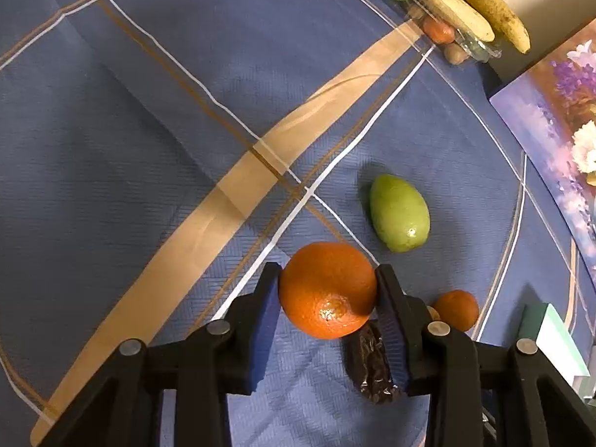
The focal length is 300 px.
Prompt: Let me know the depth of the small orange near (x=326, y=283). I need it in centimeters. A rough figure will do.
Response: 10

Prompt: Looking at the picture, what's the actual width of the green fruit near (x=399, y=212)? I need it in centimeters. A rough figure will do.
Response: 4

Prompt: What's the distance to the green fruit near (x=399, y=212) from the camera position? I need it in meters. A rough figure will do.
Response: 0.18

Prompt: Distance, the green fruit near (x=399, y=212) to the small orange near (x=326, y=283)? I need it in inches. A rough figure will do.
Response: 4

